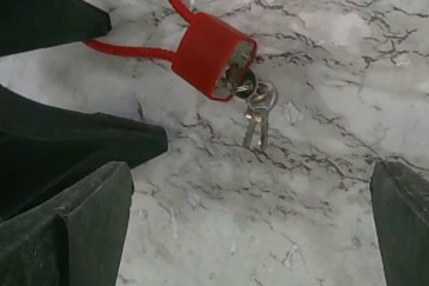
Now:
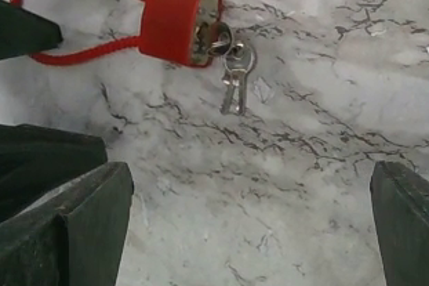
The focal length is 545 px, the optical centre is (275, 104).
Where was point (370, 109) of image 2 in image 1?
[393, 134]
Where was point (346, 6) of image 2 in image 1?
[373, 37]
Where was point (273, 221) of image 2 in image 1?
[298, 237]
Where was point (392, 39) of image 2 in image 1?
[416, 69]
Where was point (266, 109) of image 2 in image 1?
[295, 131]
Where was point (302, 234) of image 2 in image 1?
[326, 250]
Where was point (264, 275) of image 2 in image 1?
out of view
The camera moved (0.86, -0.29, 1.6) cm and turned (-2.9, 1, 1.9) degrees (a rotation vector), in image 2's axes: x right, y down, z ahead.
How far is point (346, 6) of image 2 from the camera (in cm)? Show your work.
In image 1: (373, 37)
Lens distortion: small
Corrected for the turn = (373, 37) rotated by (2.9, -1, -1.9) degrees = (361, 6)
Shift in x = 361 - 346 = 15 px
Pixels from centre = 361 - 275 = 86 px
Depth = (focal length × move right - pixels from centre × move ahead) / shift = (545 × 0.86 - 86 × 1.6) / 15 = (468.7 - 137.6) / 15 = 331.1 / 15 = 22.1 cm
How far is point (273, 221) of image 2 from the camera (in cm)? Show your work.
In image 1: (298, 237)
Lens distortion: small
Corrected for the turn = (298, 237) rotated by (2.9, -1, -1.9) degrees = (292, 207)
Shift in x = 292 - 273 = 19 px
Pixels from centre = 292 - 275 = 17 px
Depth = (focal length × move right - pixels from centre × move ahead) / shift = (545 × 0.86 - 17 × 1.6) / 19 = (468.7 - 27.2) / 19 = 441.5 / 19 = 23.2 cm
